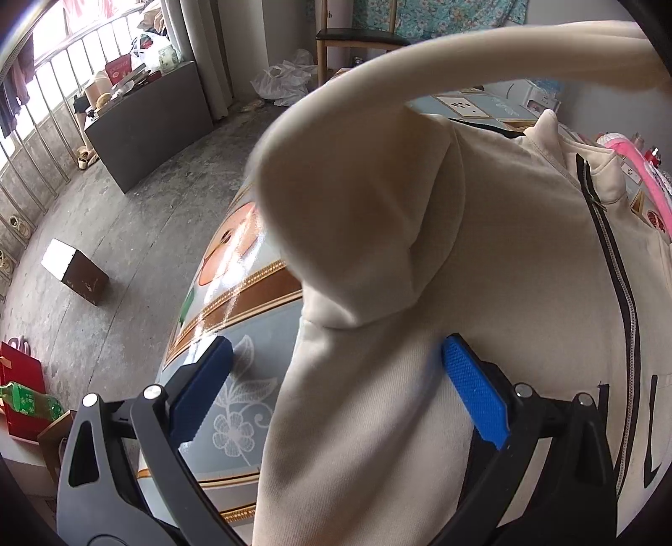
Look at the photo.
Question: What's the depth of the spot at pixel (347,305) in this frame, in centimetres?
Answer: Around 9.9 cm.

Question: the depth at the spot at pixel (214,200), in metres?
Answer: About 0.813 m.

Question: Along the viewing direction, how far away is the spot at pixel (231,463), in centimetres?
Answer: 8.4 cm.

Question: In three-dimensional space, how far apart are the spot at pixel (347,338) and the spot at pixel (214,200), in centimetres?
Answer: roughly 87.0 cm

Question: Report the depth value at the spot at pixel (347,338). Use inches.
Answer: The camera is 4.2 in from the spot at pixel (347,338).

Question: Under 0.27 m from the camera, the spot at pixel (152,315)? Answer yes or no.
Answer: No.

